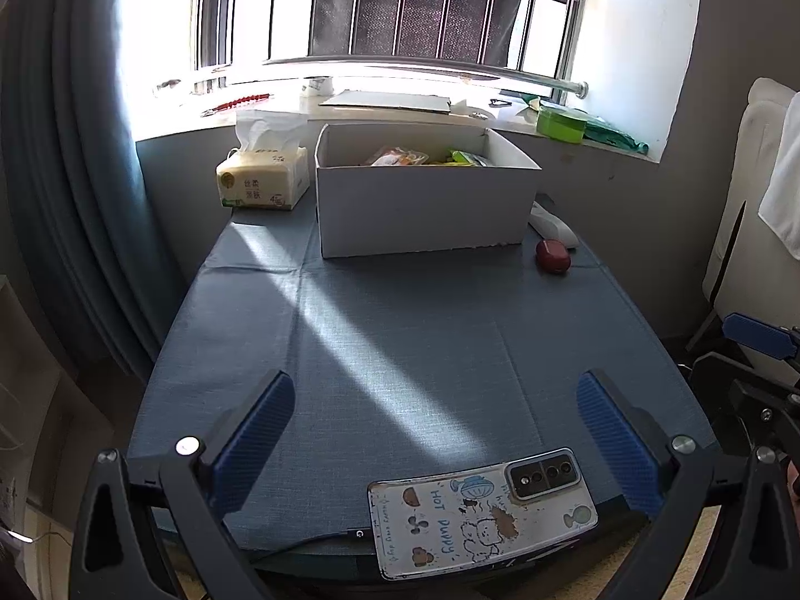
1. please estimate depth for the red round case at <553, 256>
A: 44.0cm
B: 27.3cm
A
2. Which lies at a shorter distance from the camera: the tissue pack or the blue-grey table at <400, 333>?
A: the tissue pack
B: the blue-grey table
B
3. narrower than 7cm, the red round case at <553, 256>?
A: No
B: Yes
B
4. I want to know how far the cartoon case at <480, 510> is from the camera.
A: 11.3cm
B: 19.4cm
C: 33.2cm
B
